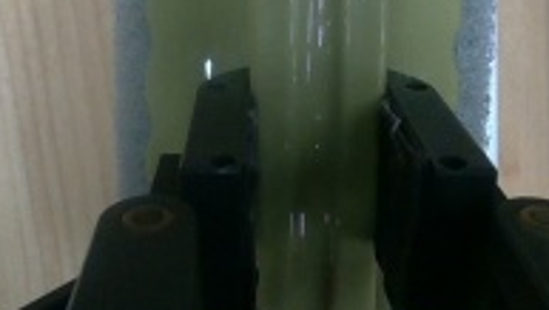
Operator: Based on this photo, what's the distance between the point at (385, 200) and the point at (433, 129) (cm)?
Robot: 1.3
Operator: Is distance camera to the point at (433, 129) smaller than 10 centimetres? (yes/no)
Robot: Yes.
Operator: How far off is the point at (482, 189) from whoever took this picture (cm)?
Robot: 7.7
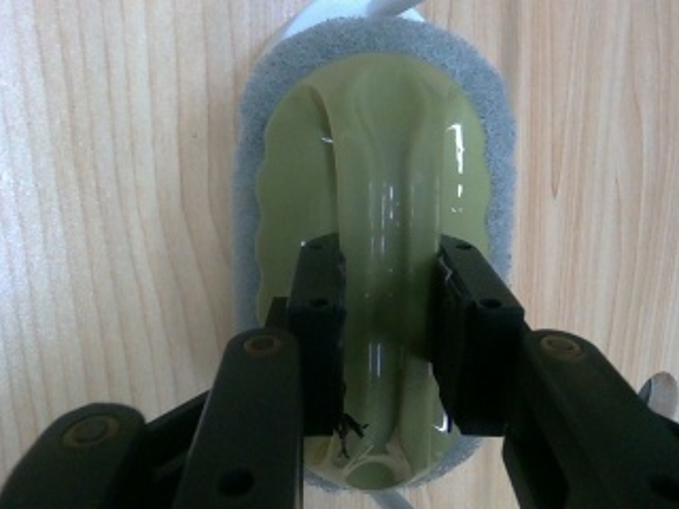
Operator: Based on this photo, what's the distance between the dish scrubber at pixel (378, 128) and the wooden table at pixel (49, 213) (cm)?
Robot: 10.5
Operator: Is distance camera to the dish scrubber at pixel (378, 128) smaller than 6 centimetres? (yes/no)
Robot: No.
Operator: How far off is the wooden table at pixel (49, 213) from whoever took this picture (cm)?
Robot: 13.6
